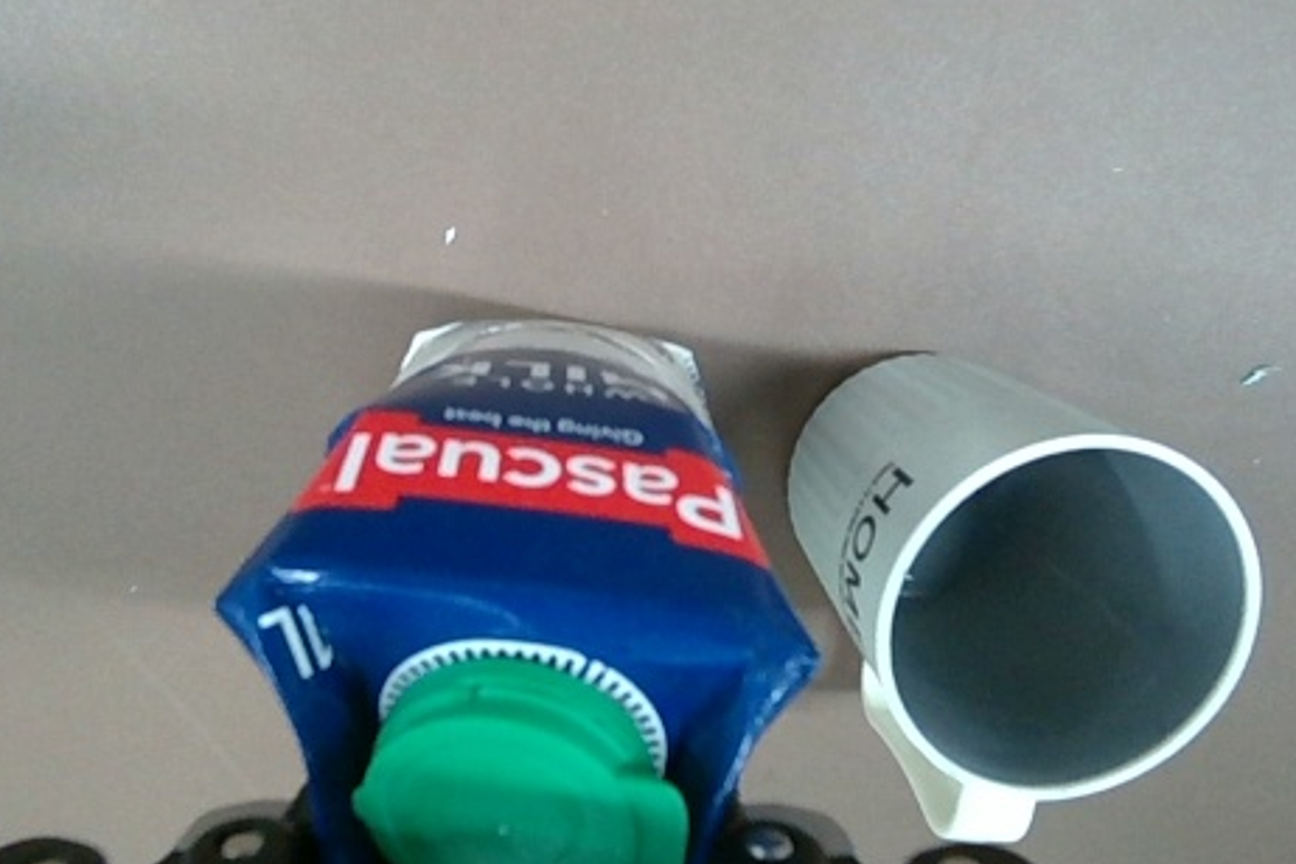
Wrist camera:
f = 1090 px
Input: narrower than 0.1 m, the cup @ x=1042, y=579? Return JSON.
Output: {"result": true}
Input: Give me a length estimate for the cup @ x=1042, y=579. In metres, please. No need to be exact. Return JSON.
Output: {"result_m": 0.11}
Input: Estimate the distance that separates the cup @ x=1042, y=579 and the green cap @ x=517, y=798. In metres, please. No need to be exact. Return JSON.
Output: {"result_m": 0.22}
